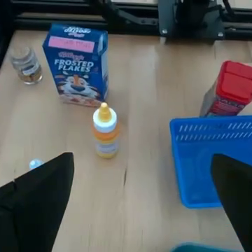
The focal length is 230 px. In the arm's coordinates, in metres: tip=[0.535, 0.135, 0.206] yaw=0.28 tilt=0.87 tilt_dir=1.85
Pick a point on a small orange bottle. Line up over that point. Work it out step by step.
Small orange bottle: at (104, 131)
Where the gripper would land: (131, 219)
Error right in the picture: about -0.032 m
Error up in the picture: about 0.083 m
Picture right, in the arm's axes = (cos(yaw), sin(yaw)) = (cos(0.28), sin(0.28)) = (0.961, 0.276)
Picture up, in the arm's axes = (-sin(yaw), cos(yaw)) = (-0.276, 0.961)
Move = error right * picture right + error up * picture up = -0.032 * (0.961, 0.276) + 0.083 * (-0.276, 0.961) = (-0.054, 0.071) m
New position = tip + move = (0.535, 0.135) + (-0.054, 0.071) = (0.481, 0.206) m
Distance to move = sqrt((-0.054)^2 + 0.071^2) = 0.089 m
Lined up to begin with (within 0.02 m)? 0.089 >= 0.02, so no
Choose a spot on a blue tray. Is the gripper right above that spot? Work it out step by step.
Blue tray: at (222, 126)
Where the gripper would land: (131, 219)
Error right in the picture: about 0.129 m
Error up in the picture: about 0.117 m
Picture right, in the arm's axes = (cos(yaw), sin(yaw)) = (cos(0.28), sin(0.28)) = (0.961, 0.276)
Picture up, in the arm's axes = (-sin(yaw), cos(yaw)) = (-0.276, 0.961)
Move = error right * picture right + error up * picture up = 0.129 * (0.961, 0.276) + 0.117 * (-0.276, 0.961) = (0.092, 0.148) m
New position = tip + move = (0.535, 0.135) + (0.092, 0.148) = (0.627, 0.283) m
Distance to move = sqrt(0.092^2 + 0.148^2) = 0.174 m
Lined up (within 0.02 m)? 0.174 >= 0.02, so no
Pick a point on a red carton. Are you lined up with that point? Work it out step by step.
Red carton: at (230, 88)
Where the gripper would land: (131, 219)
Error right in the picture: about 0.130 m
Error up in the picture: about 0.150 m
Picture right, in the arm's axes = (cos(yaw), sin(yaw)) = (cos(0.28), sin(0.28)) = (0.961, 0.276)
Picture up, in the arm's axes = (-sin(yaw), cos(yaw)) = (-0.276, 0.961)
Move = error right * picture right + error up * picture up = 0.130 * (0.961, 0.276) + 0.150 * (-0.276, 0.961) = (0.084, 0.180) m
New position = tip + move = (0.535, 0.135) + (0.084, 0.180) = (0.619, 0.315) m
Distance to move = sqrt(0.084^2 + 0.180^2) = 0.199 m
Lined up (within 0.02 m)? 0.199 >= 0.02, so no
